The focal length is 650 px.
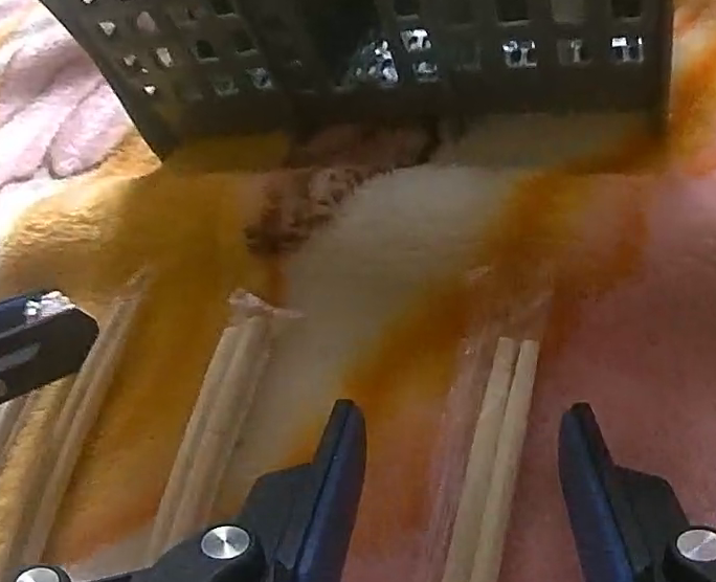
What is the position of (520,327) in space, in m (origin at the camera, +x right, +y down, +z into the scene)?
(0.036, 0.008, 0.138)

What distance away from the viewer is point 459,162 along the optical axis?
169mm

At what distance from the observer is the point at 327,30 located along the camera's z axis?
167 millimetres

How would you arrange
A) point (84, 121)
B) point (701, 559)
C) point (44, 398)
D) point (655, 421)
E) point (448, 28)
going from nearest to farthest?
point (701, 559) → point (655, 421) → point (448, 28) → point (44, 398) → point (84, 121)

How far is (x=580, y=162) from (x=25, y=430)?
6.99 inches

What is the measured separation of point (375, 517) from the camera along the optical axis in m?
0.131

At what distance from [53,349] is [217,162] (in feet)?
0.258

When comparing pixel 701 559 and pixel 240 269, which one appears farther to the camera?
pixel 240 269

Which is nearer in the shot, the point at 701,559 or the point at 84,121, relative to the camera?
the point at 701,559

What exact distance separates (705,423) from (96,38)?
195mm

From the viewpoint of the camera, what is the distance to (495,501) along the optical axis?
123 mm

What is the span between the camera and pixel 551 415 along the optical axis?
13.0 cm

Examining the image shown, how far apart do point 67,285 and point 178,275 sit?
0.160 feet

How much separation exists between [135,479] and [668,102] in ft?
0.579

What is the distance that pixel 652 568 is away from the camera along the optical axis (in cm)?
7.2

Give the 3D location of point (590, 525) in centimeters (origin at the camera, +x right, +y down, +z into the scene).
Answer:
(3.4, 3.6, 8.7)

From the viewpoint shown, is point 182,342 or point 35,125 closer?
point 182,342

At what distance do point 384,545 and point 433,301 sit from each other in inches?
2.21

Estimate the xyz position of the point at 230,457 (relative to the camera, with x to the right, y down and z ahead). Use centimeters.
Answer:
(-3.1, 3.9, 14.8)

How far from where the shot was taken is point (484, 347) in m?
0.140

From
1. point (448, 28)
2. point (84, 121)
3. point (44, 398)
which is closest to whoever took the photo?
point (448, 28)

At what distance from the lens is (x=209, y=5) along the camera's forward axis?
0.524 feet

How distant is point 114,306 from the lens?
18.4cm
